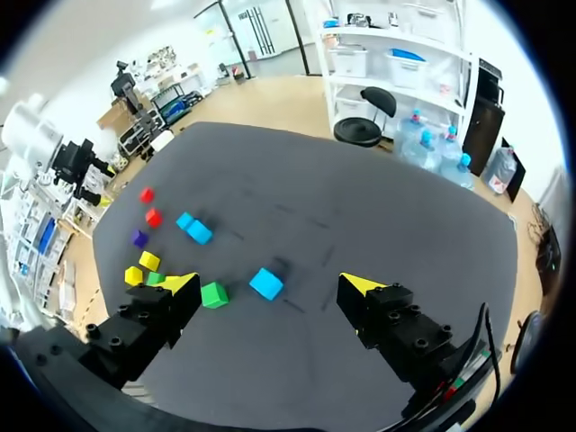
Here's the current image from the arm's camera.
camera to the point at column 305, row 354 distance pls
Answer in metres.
about 0.2 m
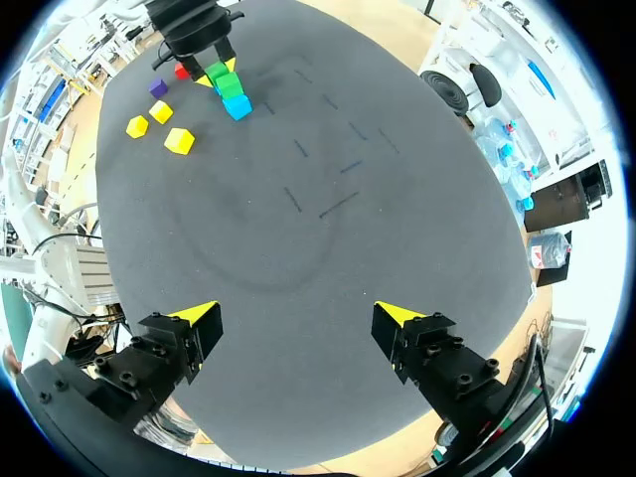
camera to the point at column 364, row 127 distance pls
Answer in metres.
about 0.3 m
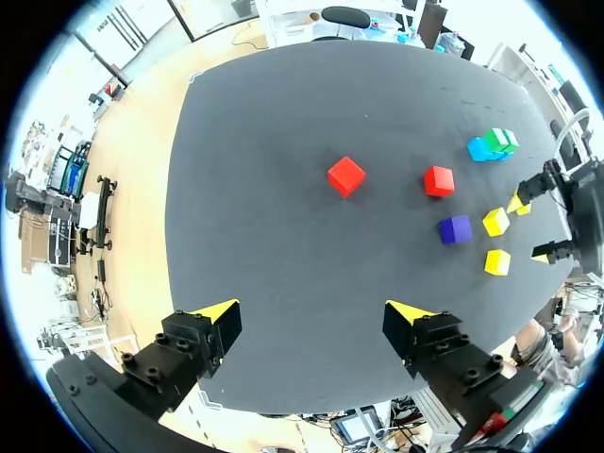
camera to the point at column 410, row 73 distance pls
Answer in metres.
about 0.3 m
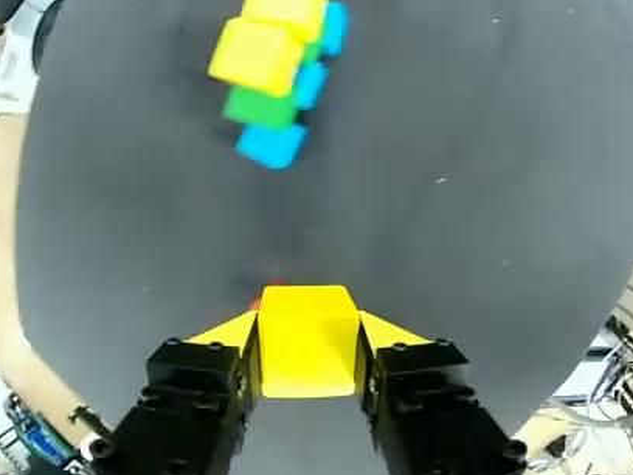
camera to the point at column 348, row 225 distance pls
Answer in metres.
about 0.2 m
